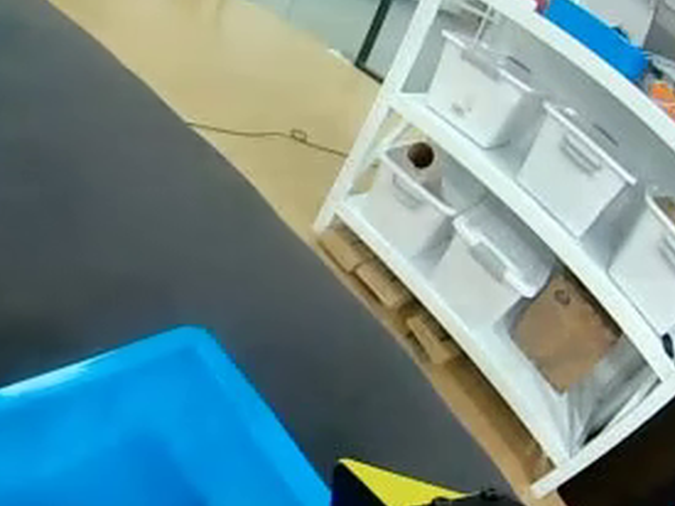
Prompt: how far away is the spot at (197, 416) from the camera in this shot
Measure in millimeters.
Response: ~205 mm.

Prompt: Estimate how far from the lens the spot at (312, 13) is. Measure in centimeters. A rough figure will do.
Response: ~304 cm.

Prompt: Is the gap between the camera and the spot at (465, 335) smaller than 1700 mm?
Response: Yes.

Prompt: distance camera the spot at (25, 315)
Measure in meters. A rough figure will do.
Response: ~0.24 m.

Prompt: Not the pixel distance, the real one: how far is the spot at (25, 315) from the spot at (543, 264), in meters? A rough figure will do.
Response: ~1.22 m.

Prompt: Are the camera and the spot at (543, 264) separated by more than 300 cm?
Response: No.

